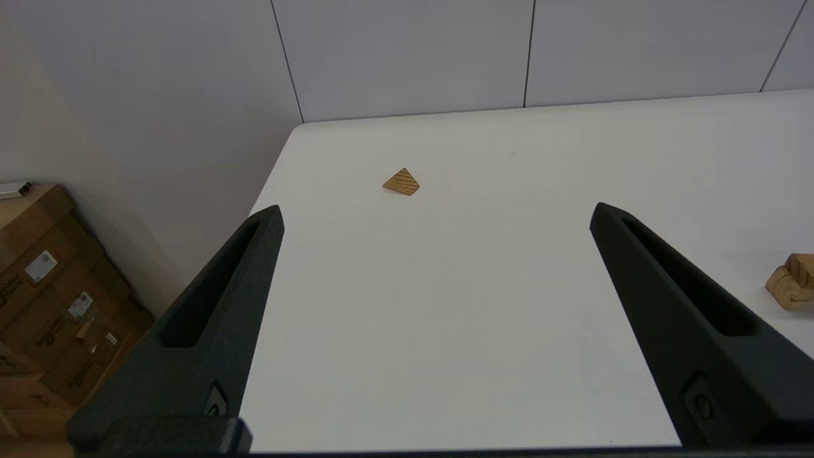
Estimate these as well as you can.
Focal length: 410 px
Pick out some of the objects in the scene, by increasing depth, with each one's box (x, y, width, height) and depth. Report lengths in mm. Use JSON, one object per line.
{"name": "wooden block", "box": [766, 266, 48, 44], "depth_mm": 366}
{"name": "wooden triangle", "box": [383, 168, 37, 27], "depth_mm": 570}
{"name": "brown cardboard box", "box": [0, 184, 74, 88], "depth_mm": 824}
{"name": "brown cardboard box", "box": [0, 214, 91, 115], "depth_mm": 852}
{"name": "brown cardboard box", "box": [4, 408, 71, 30], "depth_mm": 1016}

